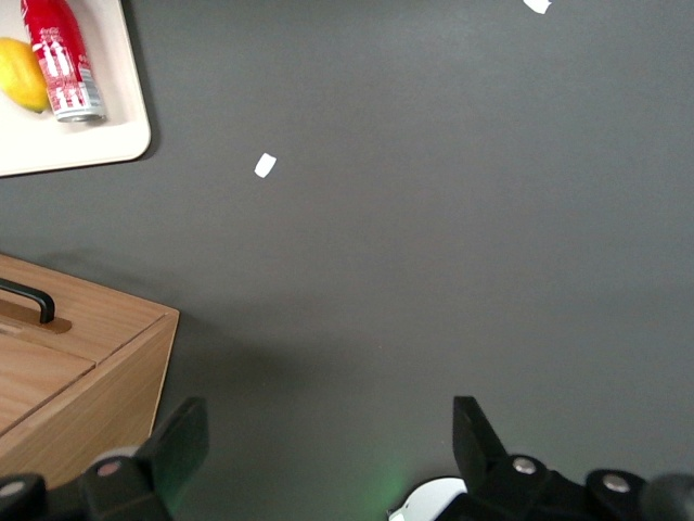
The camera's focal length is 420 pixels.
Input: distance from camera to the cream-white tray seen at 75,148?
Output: Around 53.1cm.
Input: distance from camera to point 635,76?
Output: Around 50.0cm.
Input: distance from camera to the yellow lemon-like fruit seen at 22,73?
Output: Around 47.3cm.
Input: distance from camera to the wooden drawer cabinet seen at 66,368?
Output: Around 40.4cm.
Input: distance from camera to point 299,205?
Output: Around 54.5cm.
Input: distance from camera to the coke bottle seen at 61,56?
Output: Around 46.6cm.
